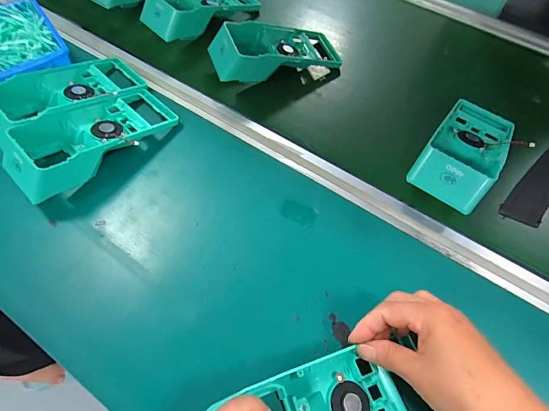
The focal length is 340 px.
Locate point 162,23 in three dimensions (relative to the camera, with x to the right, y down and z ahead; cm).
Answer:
(-16.7, -27.2, 51.1)

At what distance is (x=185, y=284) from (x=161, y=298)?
0.026 metres

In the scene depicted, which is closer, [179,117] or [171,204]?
[171,204]

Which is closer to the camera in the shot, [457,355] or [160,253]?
[457,355]

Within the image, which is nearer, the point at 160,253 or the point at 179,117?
the point at 160,253

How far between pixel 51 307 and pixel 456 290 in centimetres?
40.3

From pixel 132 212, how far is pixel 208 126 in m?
0.149

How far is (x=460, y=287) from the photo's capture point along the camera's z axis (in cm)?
35.1

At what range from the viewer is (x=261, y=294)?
34.4cm

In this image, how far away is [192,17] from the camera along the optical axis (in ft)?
1.695

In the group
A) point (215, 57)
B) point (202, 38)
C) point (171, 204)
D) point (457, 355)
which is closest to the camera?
point (457, 355)

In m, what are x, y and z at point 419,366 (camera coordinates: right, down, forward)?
(0.105, 0.117, 0.249)

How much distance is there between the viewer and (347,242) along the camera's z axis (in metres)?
0.372

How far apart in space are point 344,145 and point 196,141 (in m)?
0.206

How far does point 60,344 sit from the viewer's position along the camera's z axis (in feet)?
1.056

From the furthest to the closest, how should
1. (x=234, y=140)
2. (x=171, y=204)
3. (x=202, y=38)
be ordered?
(x=202, y=38)
(x=234, y=140)
(x=171, y=204)

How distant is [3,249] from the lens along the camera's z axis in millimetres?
351

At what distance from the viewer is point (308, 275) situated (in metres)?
0.352

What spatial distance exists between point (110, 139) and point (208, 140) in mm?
114

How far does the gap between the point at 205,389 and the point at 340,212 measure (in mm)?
223

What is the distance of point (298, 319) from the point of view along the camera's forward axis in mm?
332

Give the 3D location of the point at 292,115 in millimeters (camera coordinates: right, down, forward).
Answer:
(26, -129, 490)

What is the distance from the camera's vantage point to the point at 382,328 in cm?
28.1
